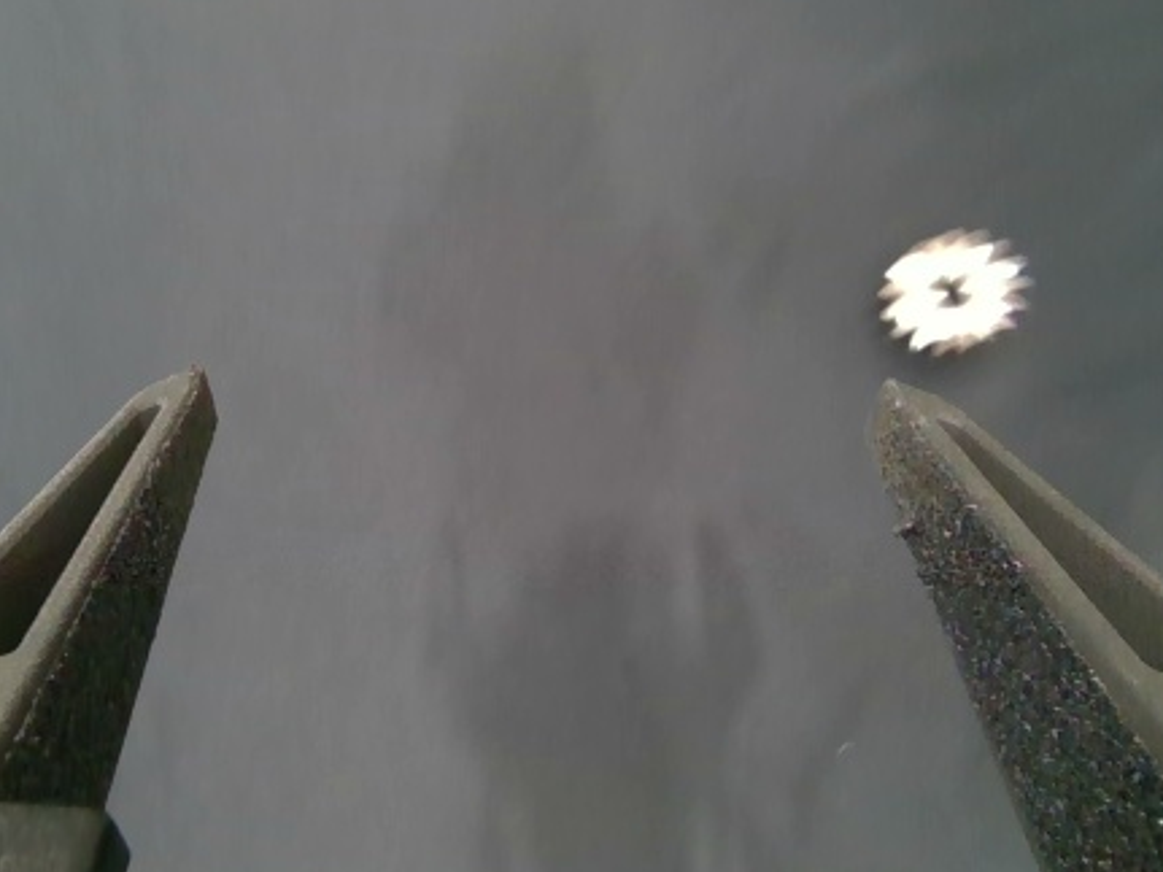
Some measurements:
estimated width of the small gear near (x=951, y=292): 4.9 cm
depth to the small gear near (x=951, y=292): 31.5 cm
